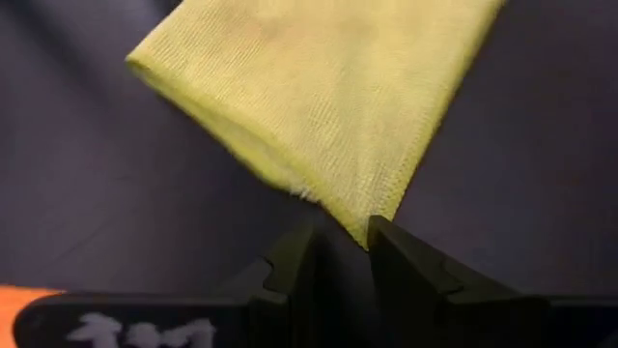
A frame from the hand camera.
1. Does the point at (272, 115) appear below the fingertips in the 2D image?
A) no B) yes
A
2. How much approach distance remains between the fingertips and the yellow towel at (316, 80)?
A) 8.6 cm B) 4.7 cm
B
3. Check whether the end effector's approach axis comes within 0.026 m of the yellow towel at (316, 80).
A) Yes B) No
B
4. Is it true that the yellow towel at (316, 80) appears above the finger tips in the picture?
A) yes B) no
A
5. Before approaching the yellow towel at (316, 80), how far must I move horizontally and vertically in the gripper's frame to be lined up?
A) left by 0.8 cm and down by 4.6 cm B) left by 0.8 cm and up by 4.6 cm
B
